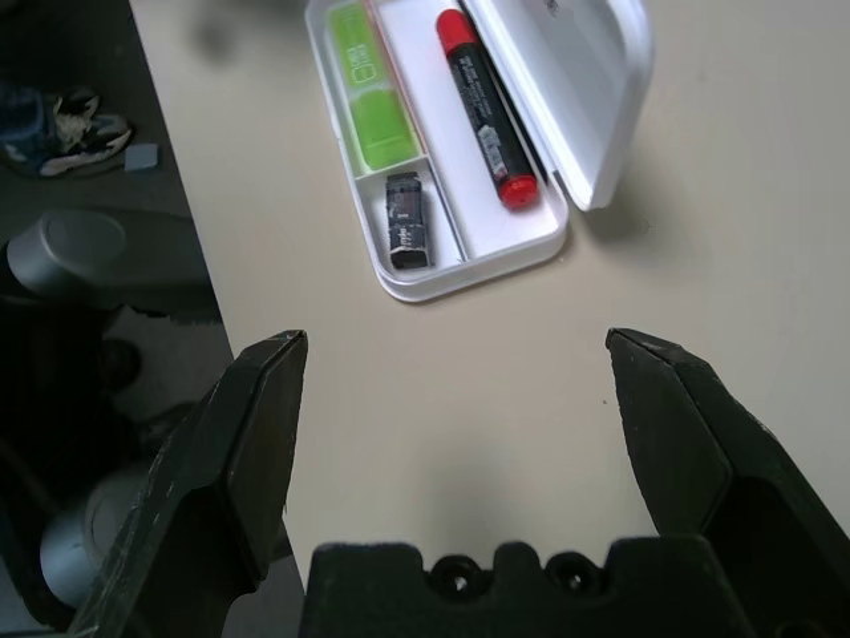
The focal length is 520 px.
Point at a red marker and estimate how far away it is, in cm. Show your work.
Location: (511, 173)
Edge pixels: (467, 115), (501, 102)
Size in pixels = sqrt((501 - 467)**2 + (115 - 102)**2) = 36 px
Physical size ~ 1.7 cm
Distance = focal length * physical size / size in pixels = 520 * 1.7 / 36 = 24.6 cm
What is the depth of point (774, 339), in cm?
19.5
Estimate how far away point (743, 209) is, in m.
0.22
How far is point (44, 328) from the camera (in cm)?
38.5
